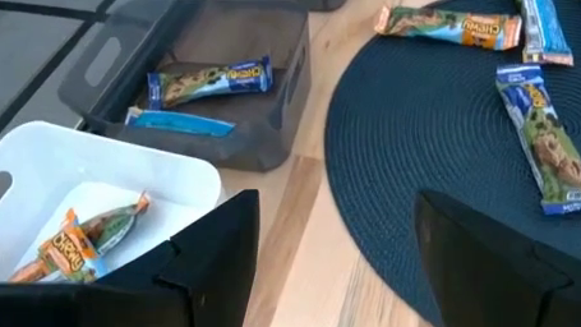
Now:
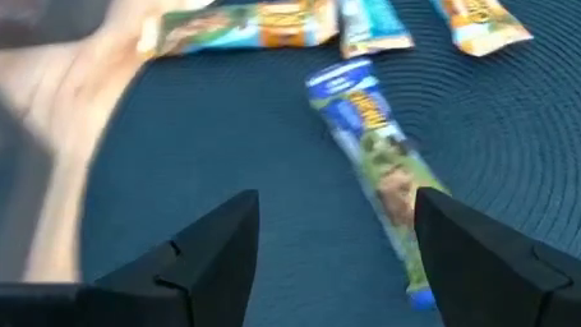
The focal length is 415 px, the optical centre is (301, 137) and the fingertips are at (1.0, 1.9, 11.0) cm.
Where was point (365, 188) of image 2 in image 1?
[523, 142]
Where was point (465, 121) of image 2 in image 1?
out of view
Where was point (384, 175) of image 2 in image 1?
[540, 135]
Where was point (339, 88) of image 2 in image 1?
[516, 80]
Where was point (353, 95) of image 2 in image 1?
[526, 85]
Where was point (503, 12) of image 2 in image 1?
out of view
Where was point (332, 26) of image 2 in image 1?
[517, 39]
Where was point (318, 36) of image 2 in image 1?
[504, 44]
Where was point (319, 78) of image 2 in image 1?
[503, 70]
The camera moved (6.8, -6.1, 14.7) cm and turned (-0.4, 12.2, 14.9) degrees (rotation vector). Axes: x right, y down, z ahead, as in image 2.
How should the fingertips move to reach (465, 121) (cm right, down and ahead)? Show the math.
Match in image 1: out of view, so can't triangulate
Depth by eye ≈ 23.9 cm
Right of the camera = (x − centre x) × depth ÷ focal length = (465 − 301) × 23.9 ÷ 415 = 9.4 cm
Down from the camera = (y − centre y) × depth ÷ focal length = (121 − 137) × 23.9 ÷ 415 = -0.9 cm
From the fingertips = (right, down, depth) − fingertips = (9.4, -0.9, 23.9) − (1.0, 1.9, 11.0) = (8.4, -2.8, 12.9) cm
Would the fingertips close on that exact spot? no
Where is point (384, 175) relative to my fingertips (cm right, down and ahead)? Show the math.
Match in image 1: (540, 135)
Lens distortion: small
Without the rotation = (540, 135) rotated by (0.4, -12.2, -14.9) degrees = (427, 87)
Disparity in y = 87 − 175 = -88 px
Pixels from centre = 87 − 137 = -50 px
Depth = (focal length × move down − pixels from centre × move ahead) ÷ disparity = (415 × (-6.1) − (-50) × 14.7) ÷ (-88) = (-2531.5 − (-735)) ÷ (-88) = -1796.5 ÷ (-88) = 20.4 cm
Right of the camera = (x − centre x) × depth ÷ focal length = (384 − 301) × 20.4 ÷ 415 = 4.1 cm
Down from the camera = (y − centre y) × depth ÷ focal length = (175 − 137) × 20.4 ÷ 415 = 1.9 cm
From the fingertips = (right, down, depth) − fingertips = (4.1, 1.9, 20.4) − (1.0, 1.9, 11.0) = (3.1, 0.0, 9.4) cm
Would the fingertips close on that exact spot? no
